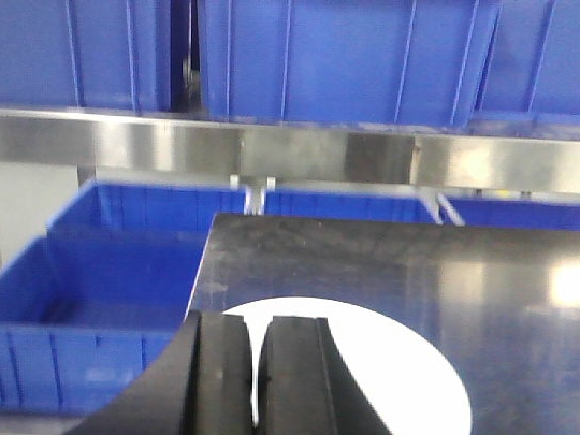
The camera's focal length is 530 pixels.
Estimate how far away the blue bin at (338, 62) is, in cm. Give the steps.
Physical size ≈ 32.4 cm
Edge pixels: (201, 62), (484, 62)
Apparent size = 484 − 201 = 283 px
Distance from the camera = focal length × physical size ÷ apparent size = 530 × 32.4 ÷ 283 = 60.7 cm
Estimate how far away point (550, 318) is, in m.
0.44
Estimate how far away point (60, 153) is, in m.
0.59
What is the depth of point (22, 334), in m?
0.82
